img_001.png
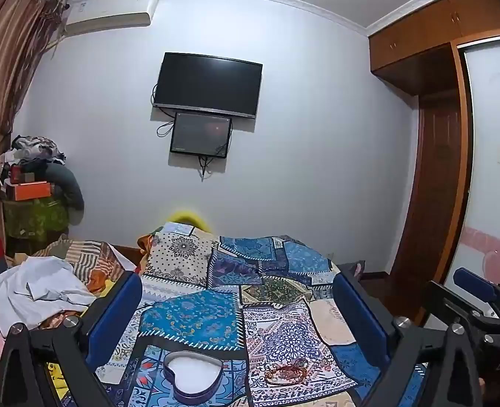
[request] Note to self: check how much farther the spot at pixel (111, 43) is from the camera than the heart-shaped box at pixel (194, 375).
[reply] ~978 mm
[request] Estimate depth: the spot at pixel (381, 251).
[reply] ~2088 mm
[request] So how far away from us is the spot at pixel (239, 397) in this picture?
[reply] ~244 mm
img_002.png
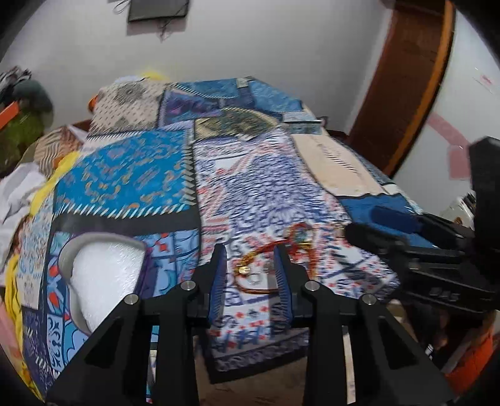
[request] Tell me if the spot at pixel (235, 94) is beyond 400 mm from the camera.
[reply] yes
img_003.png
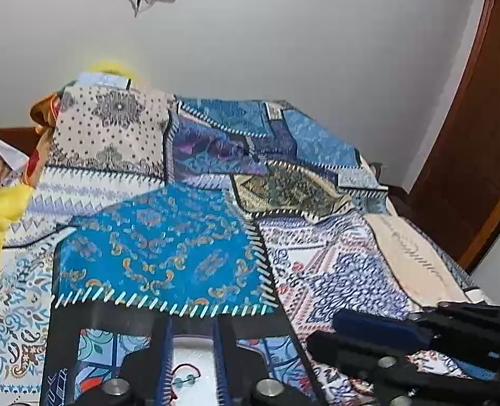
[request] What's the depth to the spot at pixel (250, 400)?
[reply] ~70 mm
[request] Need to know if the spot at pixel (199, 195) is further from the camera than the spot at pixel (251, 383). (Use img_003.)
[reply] yes
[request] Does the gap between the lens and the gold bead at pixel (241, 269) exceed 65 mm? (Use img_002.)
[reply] yes
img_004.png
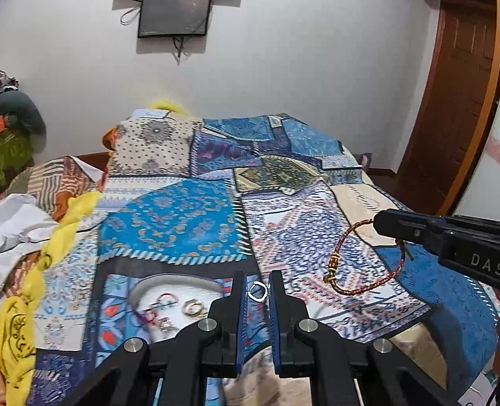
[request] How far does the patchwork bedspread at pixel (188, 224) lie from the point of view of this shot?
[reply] ~355 mm
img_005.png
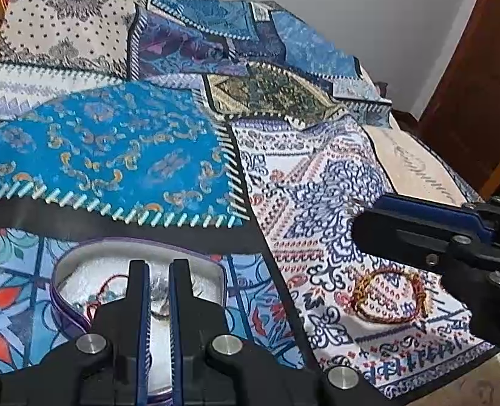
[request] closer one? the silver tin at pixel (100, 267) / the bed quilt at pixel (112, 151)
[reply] the silver tin
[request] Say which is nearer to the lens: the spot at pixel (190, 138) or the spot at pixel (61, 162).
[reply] the spot at pixel (61, 162)
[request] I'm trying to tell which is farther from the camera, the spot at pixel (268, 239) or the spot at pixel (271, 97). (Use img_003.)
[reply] the spot at pixel (271, 97)
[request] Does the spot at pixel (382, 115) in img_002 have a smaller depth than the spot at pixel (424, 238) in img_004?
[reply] no
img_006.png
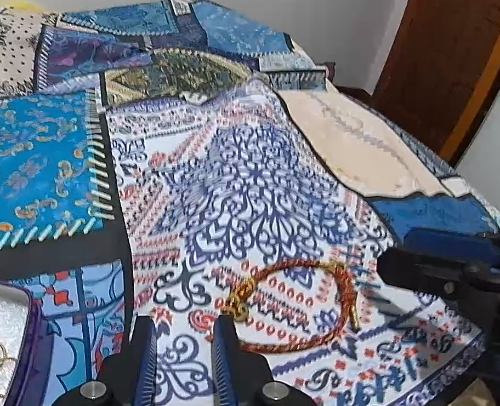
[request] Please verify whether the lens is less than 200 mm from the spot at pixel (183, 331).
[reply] yes
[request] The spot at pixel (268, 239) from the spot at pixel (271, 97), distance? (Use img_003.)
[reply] ~1372 mm
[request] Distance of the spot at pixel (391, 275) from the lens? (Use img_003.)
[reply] ~369 mm
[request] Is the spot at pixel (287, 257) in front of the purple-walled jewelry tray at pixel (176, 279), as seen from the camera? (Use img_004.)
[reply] no
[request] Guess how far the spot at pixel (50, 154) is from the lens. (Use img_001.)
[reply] ~1140 mm
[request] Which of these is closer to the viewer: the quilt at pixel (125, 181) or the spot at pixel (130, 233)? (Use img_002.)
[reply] the spot at pixel (130, 233)
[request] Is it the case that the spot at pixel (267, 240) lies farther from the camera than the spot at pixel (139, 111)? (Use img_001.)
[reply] no
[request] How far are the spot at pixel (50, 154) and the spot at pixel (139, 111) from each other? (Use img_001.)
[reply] ~753 mm
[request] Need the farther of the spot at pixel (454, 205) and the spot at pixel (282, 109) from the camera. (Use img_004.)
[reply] the spot at pixel (282, 109)
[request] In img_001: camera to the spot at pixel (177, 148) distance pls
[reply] ~1473 mm
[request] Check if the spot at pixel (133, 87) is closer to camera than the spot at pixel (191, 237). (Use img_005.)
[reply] no
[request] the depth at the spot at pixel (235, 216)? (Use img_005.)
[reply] ~310 mm
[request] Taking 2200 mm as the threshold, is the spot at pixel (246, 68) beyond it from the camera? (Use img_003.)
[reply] no
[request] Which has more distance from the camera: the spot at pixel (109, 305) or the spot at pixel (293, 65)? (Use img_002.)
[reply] the spot at pixel (293, 65)
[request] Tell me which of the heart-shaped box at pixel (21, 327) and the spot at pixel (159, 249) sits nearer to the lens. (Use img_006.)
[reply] the heart-shaped box at pixel (21, 327)
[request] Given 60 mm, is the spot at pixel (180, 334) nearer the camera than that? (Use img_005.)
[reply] no
